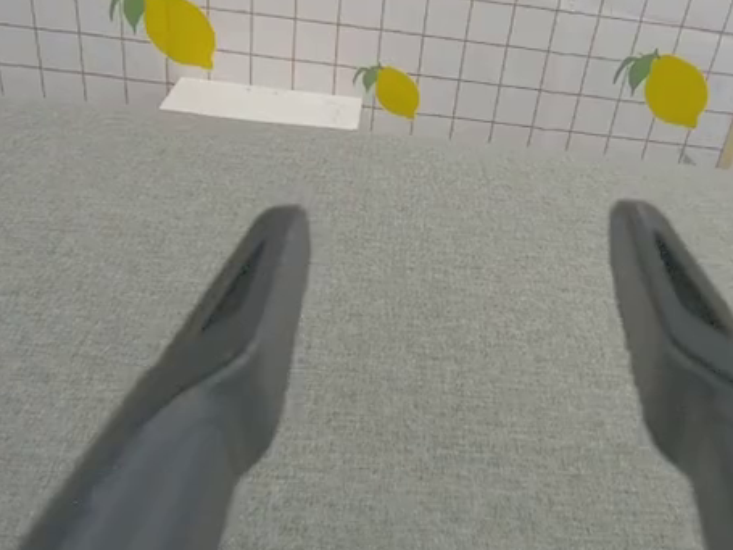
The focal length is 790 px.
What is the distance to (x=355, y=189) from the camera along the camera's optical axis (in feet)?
1.260

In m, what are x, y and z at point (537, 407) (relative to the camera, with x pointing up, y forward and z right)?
(-0.044, 0.274, 0.058)

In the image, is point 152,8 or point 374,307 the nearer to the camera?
point 374,307

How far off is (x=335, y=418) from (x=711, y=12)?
79.7cm

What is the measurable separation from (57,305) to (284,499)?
0.120 meters

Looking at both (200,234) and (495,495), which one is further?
(200,234)

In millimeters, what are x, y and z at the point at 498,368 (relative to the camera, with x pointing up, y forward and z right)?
(-33, 288, 47)

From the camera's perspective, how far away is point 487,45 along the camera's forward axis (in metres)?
0.903

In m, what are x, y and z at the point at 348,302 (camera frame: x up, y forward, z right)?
(-0.010, 0.313, -0.007)

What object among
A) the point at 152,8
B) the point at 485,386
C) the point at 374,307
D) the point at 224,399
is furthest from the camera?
the point at 152,8

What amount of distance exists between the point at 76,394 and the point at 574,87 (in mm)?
790

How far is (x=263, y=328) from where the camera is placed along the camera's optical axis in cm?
9.4

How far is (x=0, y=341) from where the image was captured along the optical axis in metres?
0.287

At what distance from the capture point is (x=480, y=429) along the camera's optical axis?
10.44 inches

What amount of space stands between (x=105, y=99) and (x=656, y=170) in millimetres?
748

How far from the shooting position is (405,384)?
279mm

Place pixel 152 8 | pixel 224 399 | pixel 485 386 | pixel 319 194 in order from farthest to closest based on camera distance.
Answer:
pixel 152 8, pixel 319 194, pixel 485 386, pixel 224 399

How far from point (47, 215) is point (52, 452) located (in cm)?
13.4

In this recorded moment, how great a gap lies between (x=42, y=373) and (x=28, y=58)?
0.800 meters

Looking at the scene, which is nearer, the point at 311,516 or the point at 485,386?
the point at 311,516

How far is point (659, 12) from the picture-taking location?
862mm

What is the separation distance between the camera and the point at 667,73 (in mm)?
909

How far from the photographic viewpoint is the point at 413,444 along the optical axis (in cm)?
25.9
